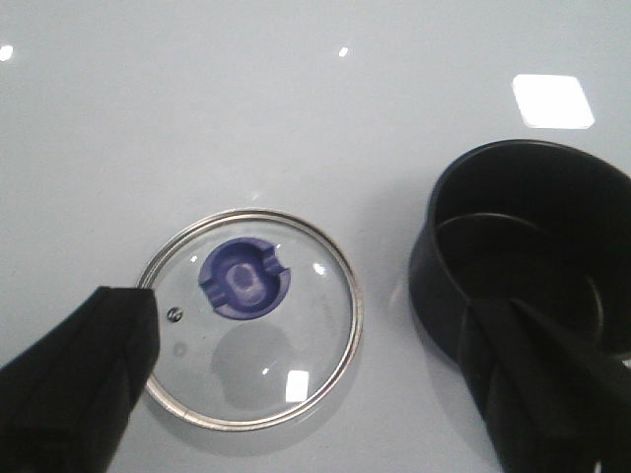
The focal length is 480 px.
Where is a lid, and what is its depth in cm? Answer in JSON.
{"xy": [257, 295], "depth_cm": 32.2}
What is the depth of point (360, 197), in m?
0.440
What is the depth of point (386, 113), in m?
0.508
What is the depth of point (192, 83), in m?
0.514
